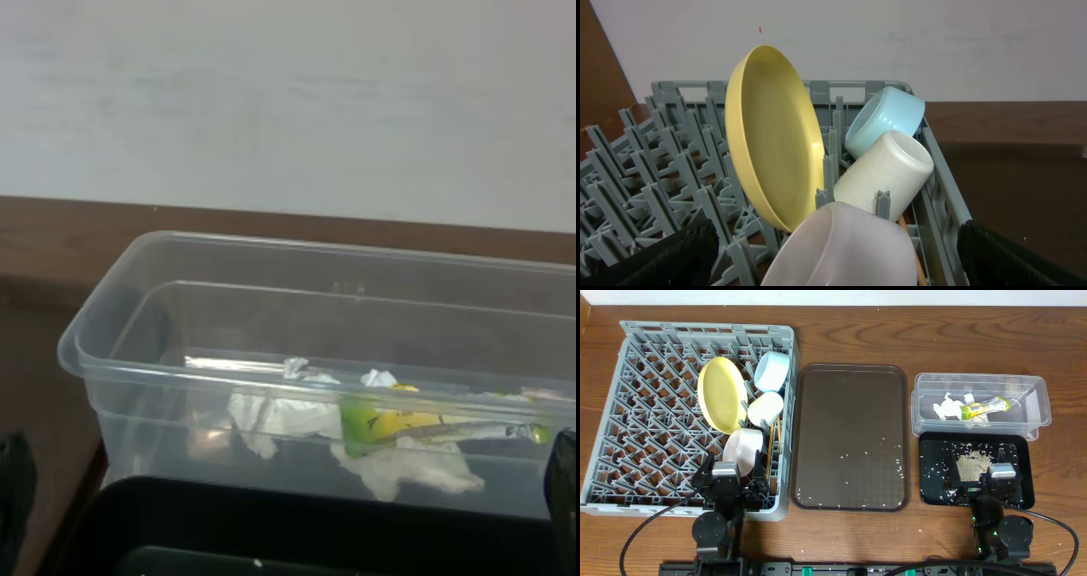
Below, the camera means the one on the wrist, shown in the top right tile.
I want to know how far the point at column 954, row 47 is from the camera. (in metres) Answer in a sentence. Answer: The point at column 954, row 47 appears at a camera distance of 0.534 metres.
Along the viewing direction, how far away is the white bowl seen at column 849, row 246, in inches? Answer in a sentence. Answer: The range from the camera to the white bowl seen at column 849, row 246 is 5.3 inches.
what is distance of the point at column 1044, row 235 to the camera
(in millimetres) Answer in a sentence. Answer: The camera sees the point at column 1044, row 235 at a depth of 278 millimetres.
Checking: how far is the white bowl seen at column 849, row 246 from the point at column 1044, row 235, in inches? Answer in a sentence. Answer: The direct distance between the white bowl seen at column 849, row 246 and the point at column 1044, row 235 works out to 10.6 inches.
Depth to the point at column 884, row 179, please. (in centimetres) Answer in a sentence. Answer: The z-distance from the camera to the point at column 884, row 179 is 22.5 centimetres.
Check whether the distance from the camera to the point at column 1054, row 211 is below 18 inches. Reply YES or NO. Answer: YES.
